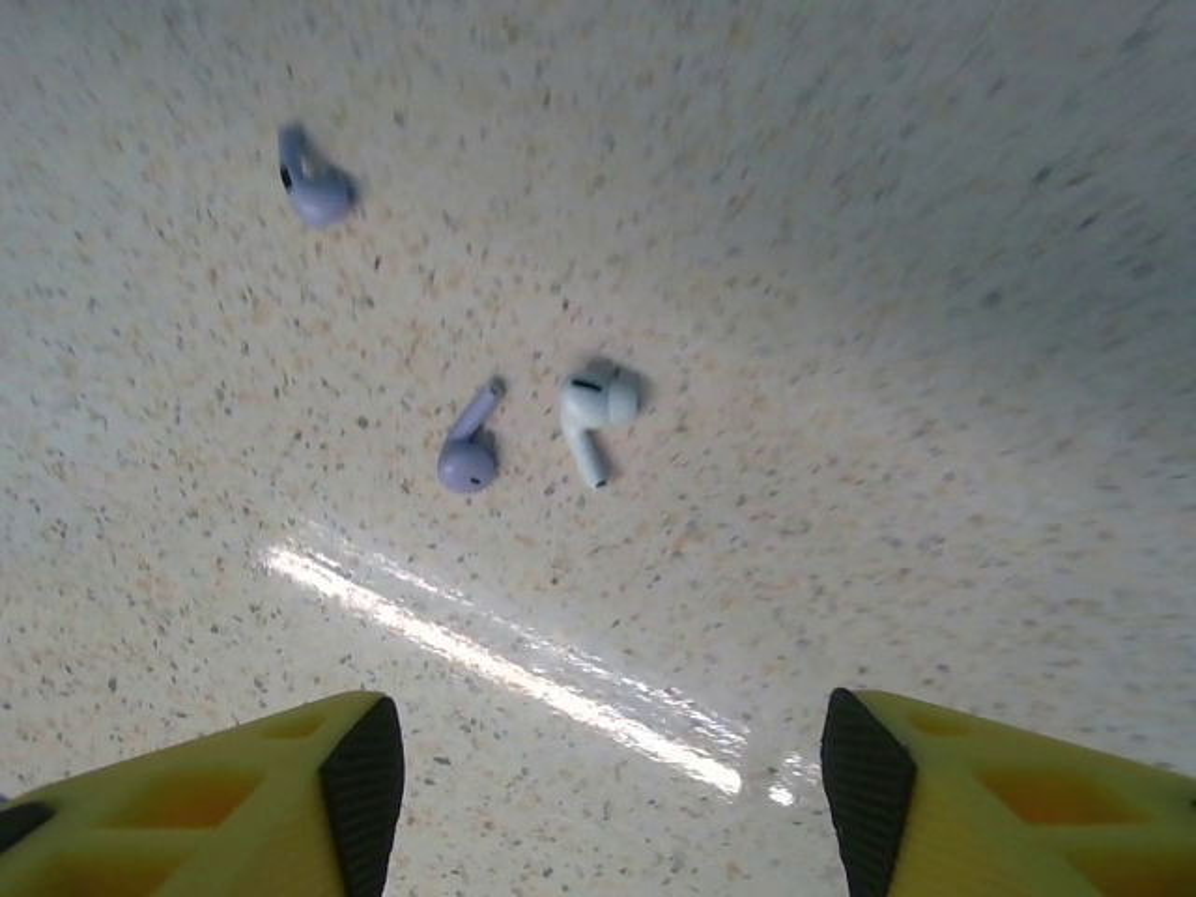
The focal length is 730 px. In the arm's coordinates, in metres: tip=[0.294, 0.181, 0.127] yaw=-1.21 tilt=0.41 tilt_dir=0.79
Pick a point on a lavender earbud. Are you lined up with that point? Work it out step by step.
Lavender earbud: at (468, 449)
Where the gripper would land: (685, 541)
Error right in the image: about -0.061 m
Error up in the image: about 0.027 m
Image right, in the arm's axes = (cos(yaw), sin(yaw)) = (cos(-1.21), sin(-1.21)) = (0.353, -0.936)
Image up, in the arm's axes = (-sin(yaw), cos(yaw)) = (0.936, 0.353)
Move = error right * image right + error up * image up = -0.061 * (0.353, -0.936) + 0.027 * (0.936, 0.353) = (0.004, 0.067) m
Goal = tip + move = (0.294, 0.181) + (0.004, 0.067) = (0.298, 0.248) m
Length of the move = sqrt(0.004^2 + 0.067^2) = 0.067 m
Lined up (within 0.02 m)? 0.067 >= 0.02, so no
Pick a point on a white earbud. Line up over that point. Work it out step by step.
White earbud: at (598, 402)
Where the gripper would land: (685, 541)
Error right in the image: about -0.022 m
Error up in the image: about 0.040 m
Image right, in the arm's axes = (cos(yaw), sin(yaw)) = (cos(-1.21), sin(-1.21)) = (0.353, -0.936)
Image up, in the arm's axes = (-sin(yaw), cos(yaw)) = (0.936, 0.353)
Move = error right * image right + error up * image up = -0.022 * (0.353, -0.936) + 0.040 * (0.936, 0.353) = (0.030, 0.035) m
Goal = tip + move = (0.294, 0.181) + (0.030, 0.035) = (0.324, 0.216) m
Length of the move = sqrt(0.030^2 + 0.035^2) = 0.046 m
Already lined up (within 0.02 m)? 0.046 >= 0.02, so no
